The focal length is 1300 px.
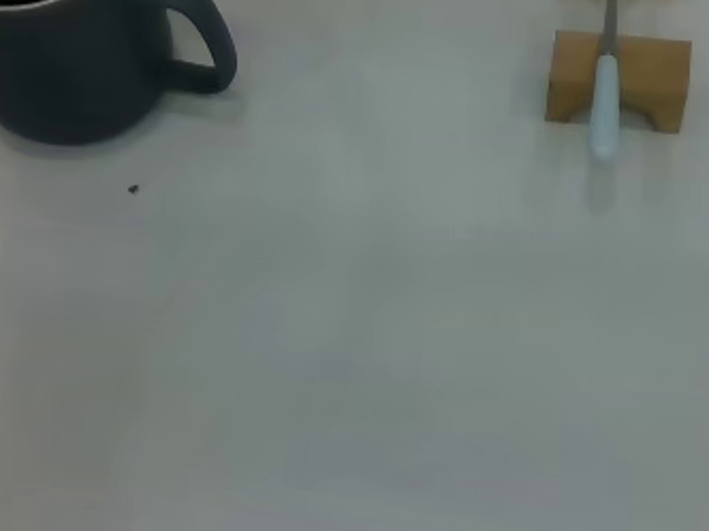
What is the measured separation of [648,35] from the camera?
0.610 m

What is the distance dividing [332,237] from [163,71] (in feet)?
0.366

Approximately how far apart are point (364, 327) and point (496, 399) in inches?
2.49

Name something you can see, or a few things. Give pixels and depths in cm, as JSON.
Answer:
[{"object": "spoon", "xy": [605, 62], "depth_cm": 54.8}]

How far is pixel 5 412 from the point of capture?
1.711ft

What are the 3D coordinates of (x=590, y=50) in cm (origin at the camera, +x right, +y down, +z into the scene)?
(10.4, -9.5, 57.3)

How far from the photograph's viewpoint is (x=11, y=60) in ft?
1.799

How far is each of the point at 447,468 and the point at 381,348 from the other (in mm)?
60

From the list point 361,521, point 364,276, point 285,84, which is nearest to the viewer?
point 361,521

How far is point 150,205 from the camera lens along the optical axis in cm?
57.3

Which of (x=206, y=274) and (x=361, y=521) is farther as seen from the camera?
(x=206, y=274)

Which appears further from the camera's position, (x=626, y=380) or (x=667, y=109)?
(x=667, y=109)

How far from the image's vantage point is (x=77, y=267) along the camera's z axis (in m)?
0.557

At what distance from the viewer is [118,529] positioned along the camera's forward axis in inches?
19.34

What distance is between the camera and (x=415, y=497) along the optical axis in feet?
1.609

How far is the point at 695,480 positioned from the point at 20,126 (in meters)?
0.327

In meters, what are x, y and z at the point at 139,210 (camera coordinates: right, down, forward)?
(-0.093, -0.024, 0.572)

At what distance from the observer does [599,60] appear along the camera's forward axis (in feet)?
1.827
